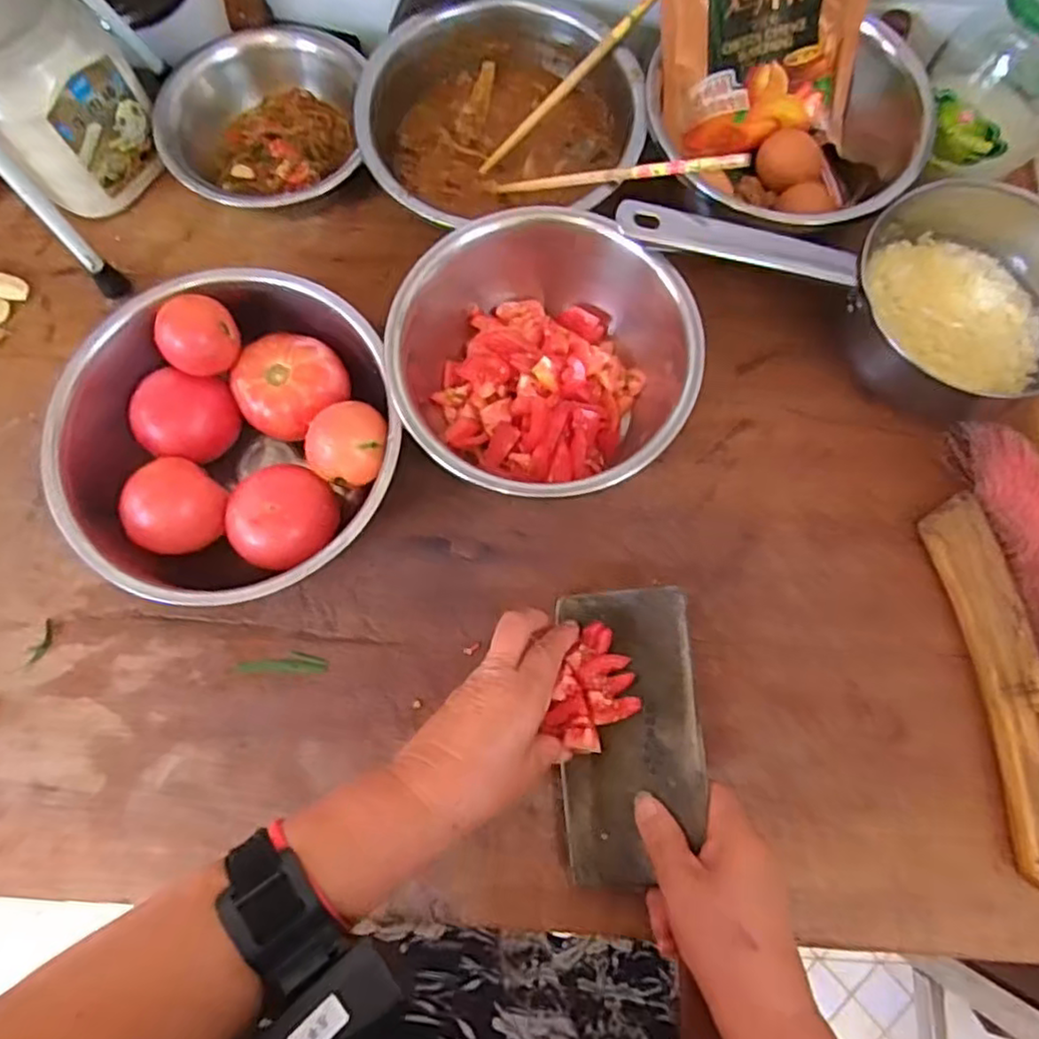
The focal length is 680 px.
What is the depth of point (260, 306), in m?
0.41
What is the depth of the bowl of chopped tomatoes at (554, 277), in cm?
45.9
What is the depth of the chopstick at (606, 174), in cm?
45.7
